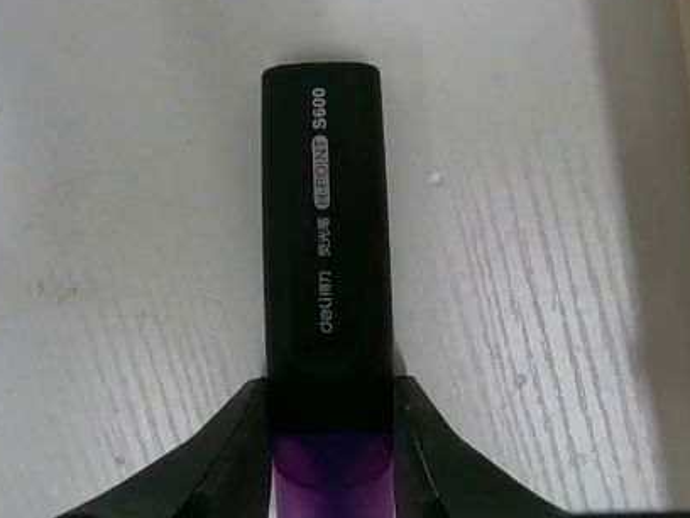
Work out how far the surface at x=587, y=341 is from the camera's viewpoint. Answer in millimeters. Roughly is fine. Spell it out.
Answer: One hundred forty-six millimetres.
I'm wondering how far the surface at x=587, y=341 is from the surface at x=660, y=376. Answer in millimeters. Roughly is fine. Spell it out.
Answer: Nineteen millimetres.
How far from the camera would you say the surface at x=657, y=430 is? Answer in millimeters. Roughly is fine. Spell it out.
Answer: One hundred forty-eight millimetres.
dist the surface at x=657, y=430 to the surface at x=565, y=295? Answer in millimeters. Roughly is fine. Spell it out.
Answer: Thirty-nine millimetres.
